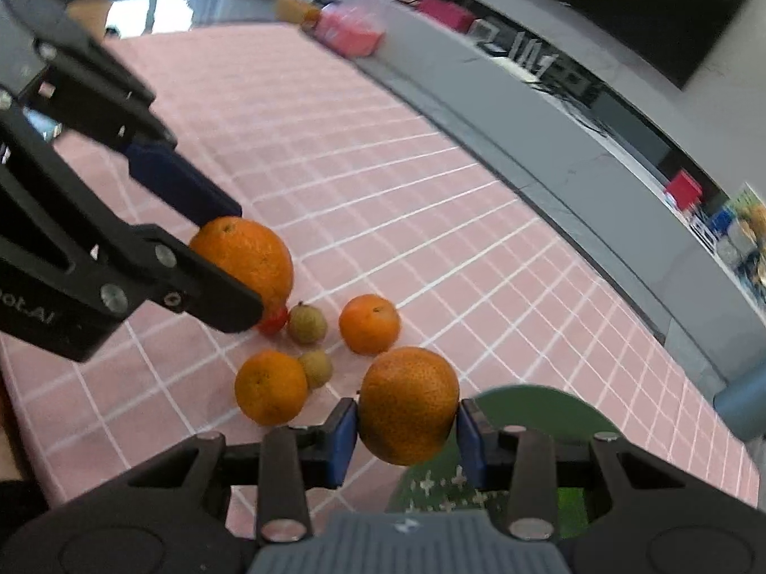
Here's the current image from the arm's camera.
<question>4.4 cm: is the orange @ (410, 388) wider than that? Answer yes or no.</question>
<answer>no</answer>
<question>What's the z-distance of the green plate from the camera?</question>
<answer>approximately 25 cm</answer>
